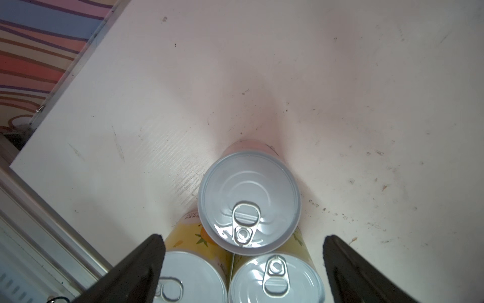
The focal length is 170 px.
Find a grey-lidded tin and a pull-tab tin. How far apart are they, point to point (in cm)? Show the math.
Grey-lidded tin: pixel (249, 199), depth ≈ 12.4 cm
Pull-tab tin: pixel (244, 230), depth ≈ 12.7 cm
Difference across the image ≈ 2.3 cm
Depth difference = 12.7 - 12.4 = 0.3 cm
Distance = sqrt(difference across the image^2 + depth difference^2) = sqrt(2.3^2 + 0.3^2) = 2.3 cm
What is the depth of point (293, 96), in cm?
16.9
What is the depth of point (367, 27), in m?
0.16
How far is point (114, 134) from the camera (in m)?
0.18
